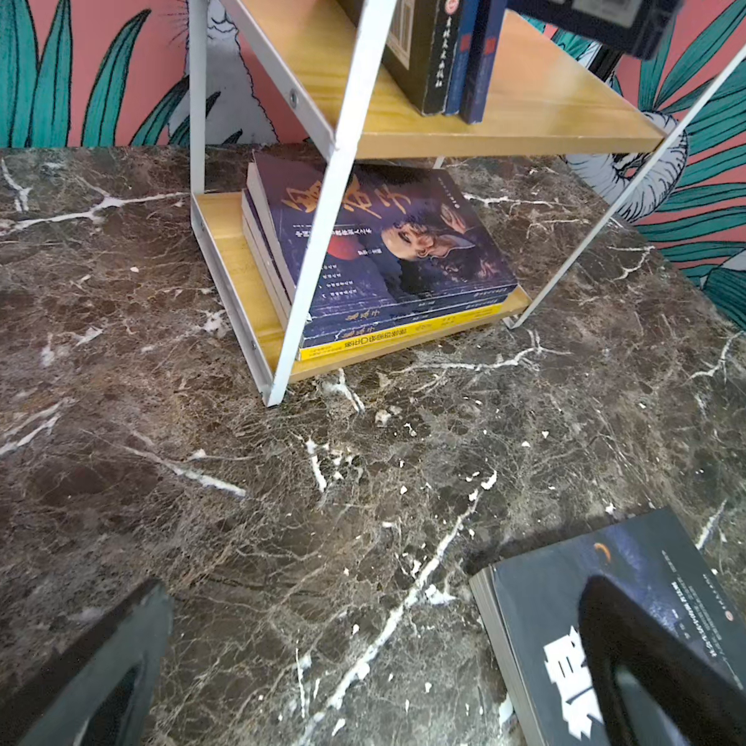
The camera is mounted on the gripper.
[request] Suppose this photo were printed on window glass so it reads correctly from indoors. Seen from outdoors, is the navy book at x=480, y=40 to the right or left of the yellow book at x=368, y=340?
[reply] left
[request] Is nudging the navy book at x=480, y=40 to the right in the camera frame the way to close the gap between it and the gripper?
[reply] no
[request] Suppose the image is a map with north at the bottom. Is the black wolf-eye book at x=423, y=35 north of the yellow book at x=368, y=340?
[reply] no
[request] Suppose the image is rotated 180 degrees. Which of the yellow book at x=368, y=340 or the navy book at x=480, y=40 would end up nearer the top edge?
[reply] the yellow book
